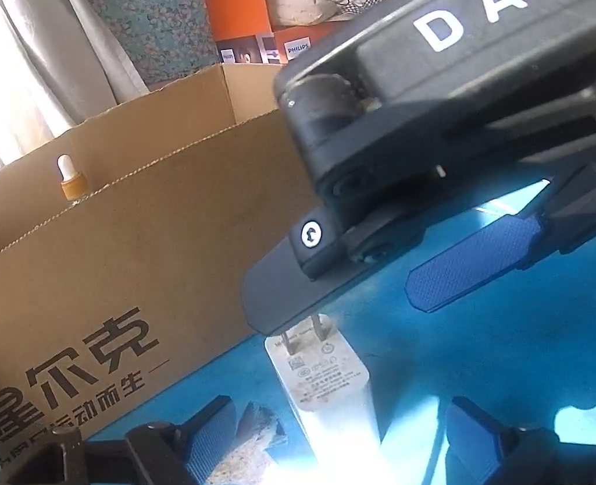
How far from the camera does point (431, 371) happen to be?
0.656 ft

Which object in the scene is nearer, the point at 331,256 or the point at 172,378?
the point at 331,256

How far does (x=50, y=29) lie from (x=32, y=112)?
262mm

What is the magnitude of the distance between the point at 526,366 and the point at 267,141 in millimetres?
167

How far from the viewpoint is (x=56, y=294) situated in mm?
174

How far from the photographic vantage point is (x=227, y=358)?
0.241 metres

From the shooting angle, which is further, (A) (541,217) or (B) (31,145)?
(B) (31,145)

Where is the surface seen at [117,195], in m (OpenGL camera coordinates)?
(-0.077, 0.021, -0.174)

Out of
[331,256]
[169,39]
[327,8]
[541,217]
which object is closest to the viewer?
[331,256]

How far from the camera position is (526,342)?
199mm

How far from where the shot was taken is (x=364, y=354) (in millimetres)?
221

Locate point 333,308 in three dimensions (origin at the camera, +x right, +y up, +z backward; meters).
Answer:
(0.021, -0.039, -0.254)

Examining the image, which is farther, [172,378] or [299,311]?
[172,378]

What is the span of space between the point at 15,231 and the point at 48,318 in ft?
0.732

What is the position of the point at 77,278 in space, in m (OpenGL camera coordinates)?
(-0.099, -0.013, -0.177)

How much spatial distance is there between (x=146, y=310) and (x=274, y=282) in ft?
0.392

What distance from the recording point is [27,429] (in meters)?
0.185

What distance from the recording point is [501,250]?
0.139 metres

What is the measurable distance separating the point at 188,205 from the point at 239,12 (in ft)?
4.811

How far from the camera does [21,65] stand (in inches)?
39.27

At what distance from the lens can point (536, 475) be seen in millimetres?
65

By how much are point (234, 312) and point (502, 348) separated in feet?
0.474

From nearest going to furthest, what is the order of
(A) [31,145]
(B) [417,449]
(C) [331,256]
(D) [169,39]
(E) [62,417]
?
1. (C) [331,256]
2. (B) [417,449]
3. (E) [62,417]
4. (A) [31,145]
5. (D) [169,39]
